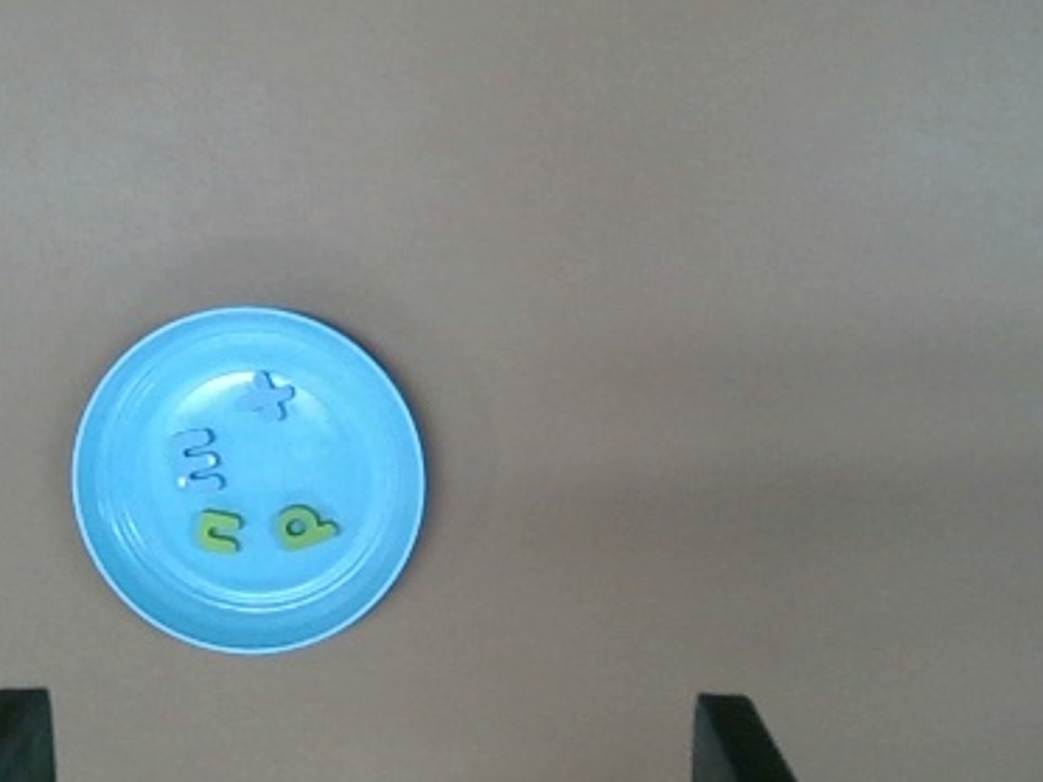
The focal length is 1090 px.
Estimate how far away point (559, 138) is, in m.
0.616
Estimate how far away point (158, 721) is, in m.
0.651
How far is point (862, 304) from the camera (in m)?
0.624
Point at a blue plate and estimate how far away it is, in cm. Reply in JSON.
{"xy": [248, 472], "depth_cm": 63.1}
